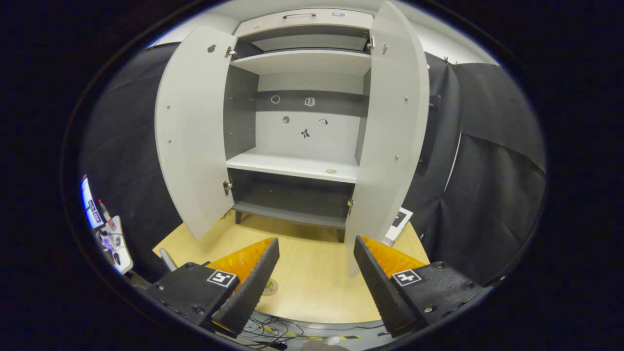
1. Find the depth of the spot at pixel 404,106. I need it in inches.
6.7
2. What's the distance to the spot at pixel 343,66 from the camera position (inches)?
16.3
3. I want to know how far the spot at pixel 211,198 is from the camera. I need it in inches.
17.7
